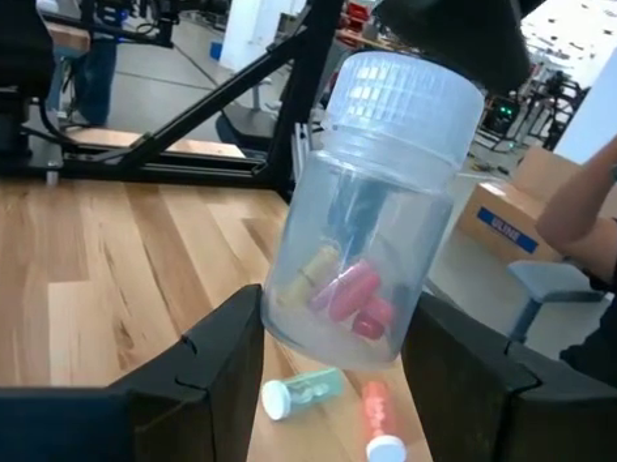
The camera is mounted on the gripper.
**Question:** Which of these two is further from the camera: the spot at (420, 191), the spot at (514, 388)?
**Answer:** the spot at (420, 191)

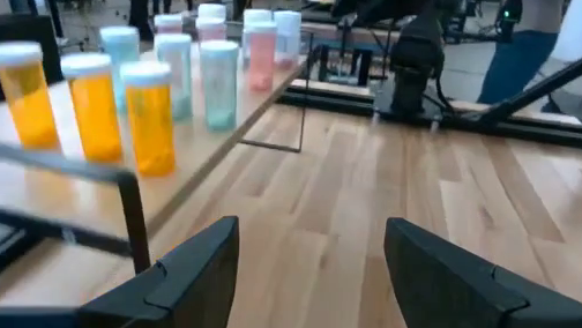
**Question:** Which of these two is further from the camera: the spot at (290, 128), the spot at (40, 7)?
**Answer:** the spot at (40, 7)

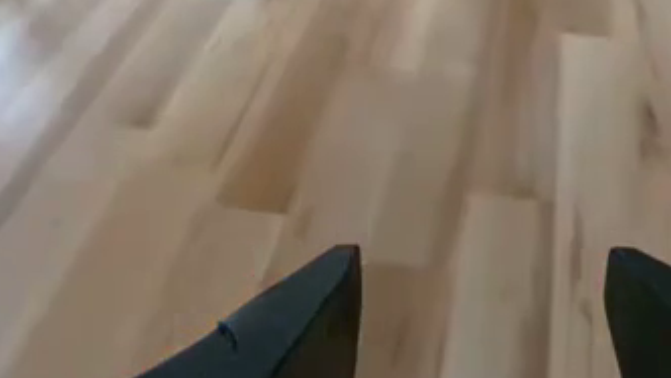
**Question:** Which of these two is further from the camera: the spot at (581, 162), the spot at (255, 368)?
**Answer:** the spot at (581, 162)

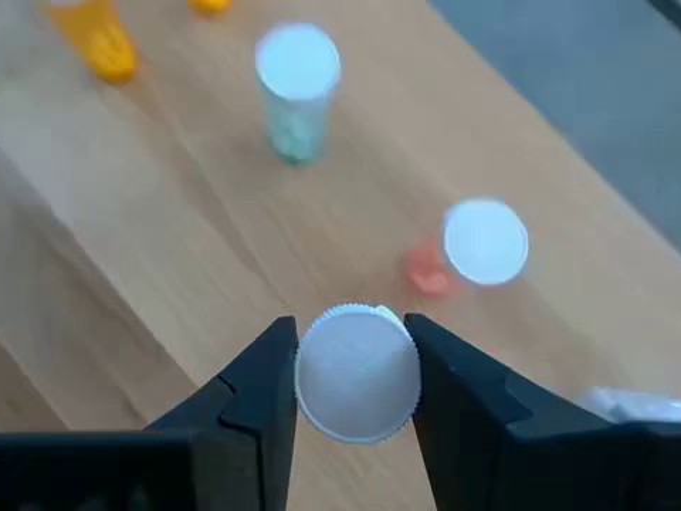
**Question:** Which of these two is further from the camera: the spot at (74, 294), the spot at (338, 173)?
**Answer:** the spot at (74, 294)

